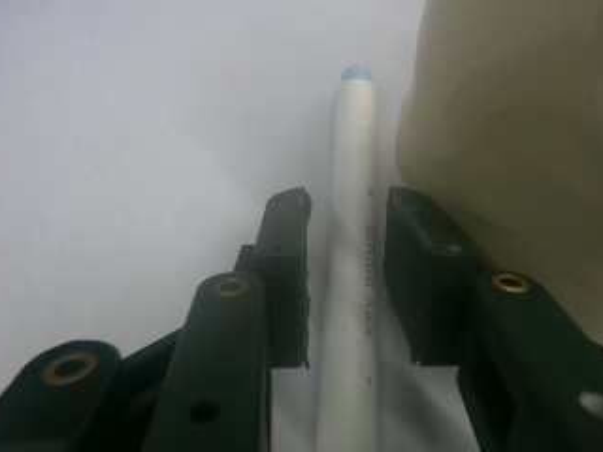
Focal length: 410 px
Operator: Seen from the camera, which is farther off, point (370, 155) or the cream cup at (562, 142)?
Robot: point (370, 155)
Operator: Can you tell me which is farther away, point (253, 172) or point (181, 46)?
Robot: point (181, 46)
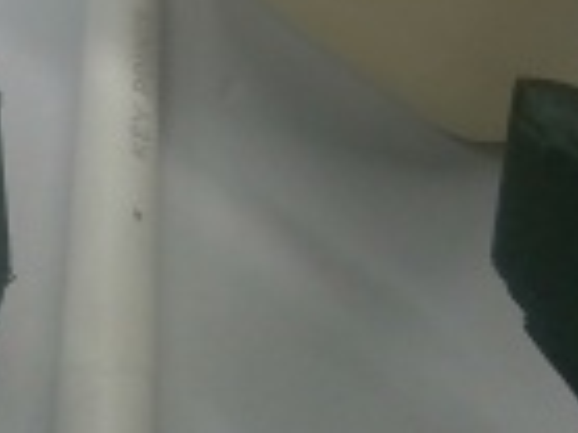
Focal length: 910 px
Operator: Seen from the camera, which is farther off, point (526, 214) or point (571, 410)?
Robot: point (571, 410)
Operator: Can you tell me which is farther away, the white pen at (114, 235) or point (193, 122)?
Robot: point (193, 122)
